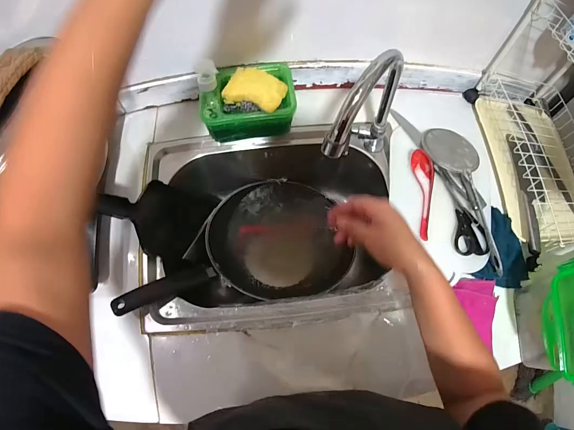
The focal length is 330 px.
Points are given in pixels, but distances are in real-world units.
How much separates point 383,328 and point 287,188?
0.434 metres

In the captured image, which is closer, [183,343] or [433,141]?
[183,343]

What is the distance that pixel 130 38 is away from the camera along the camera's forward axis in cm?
15.4

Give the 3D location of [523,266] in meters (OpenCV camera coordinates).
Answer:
(0.442, 0.089, 0.496)

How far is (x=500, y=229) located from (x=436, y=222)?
0.133m

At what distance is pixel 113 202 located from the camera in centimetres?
47.2

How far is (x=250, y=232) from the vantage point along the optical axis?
0.712m

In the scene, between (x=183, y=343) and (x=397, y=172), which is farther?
(x=397, y=172)

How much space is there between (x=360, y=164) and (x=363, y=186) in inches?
1.81

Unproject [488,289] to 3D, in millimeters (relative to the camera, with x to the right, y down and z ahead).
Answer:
(347, 124, 481)

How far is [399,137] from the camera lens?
1.922 ft

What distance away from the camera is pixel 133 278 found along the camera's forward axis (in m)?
0.494

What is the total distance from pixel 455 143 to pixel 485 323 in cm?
32.6

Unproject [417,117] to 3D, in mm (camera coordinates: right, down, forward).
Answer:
(449, -349, 1058)

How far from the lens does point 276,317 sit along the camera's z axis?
0.479m

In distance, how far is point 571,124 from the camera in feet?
1.704

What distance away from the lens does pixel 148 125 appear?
601 millimetres

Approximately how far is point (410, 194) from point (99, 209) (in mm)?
516

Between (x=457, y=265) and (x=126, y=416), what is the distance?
0.599m

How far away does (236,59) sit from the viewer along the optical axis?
544 mm
